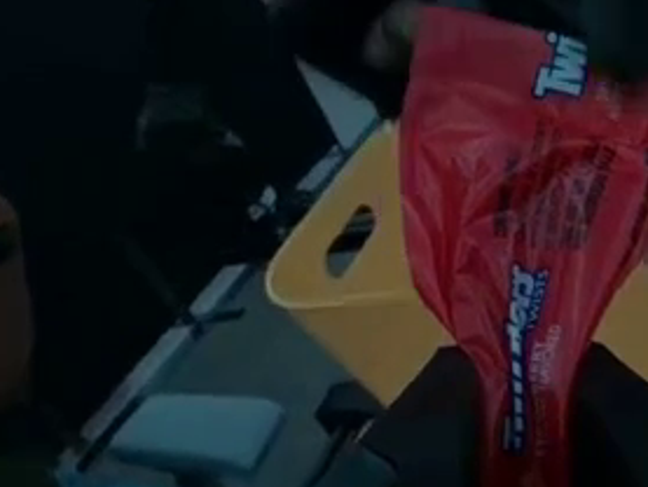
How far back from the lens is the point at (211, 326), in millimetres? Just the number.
2661

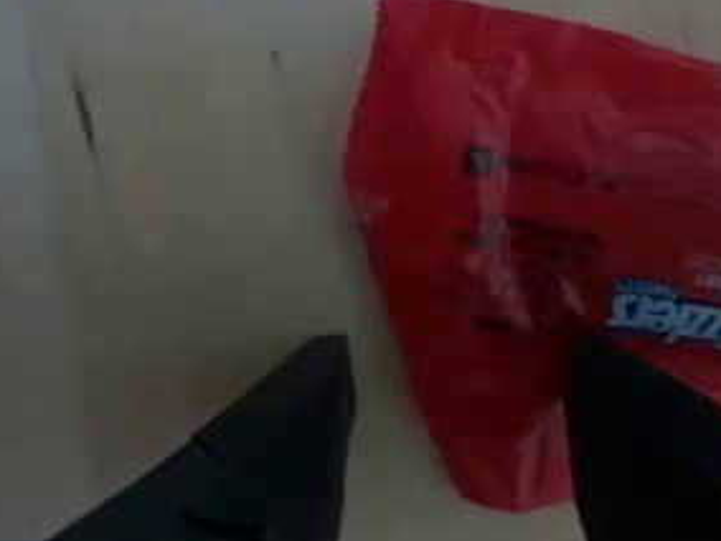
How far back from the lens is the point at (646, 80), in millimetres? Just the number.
91

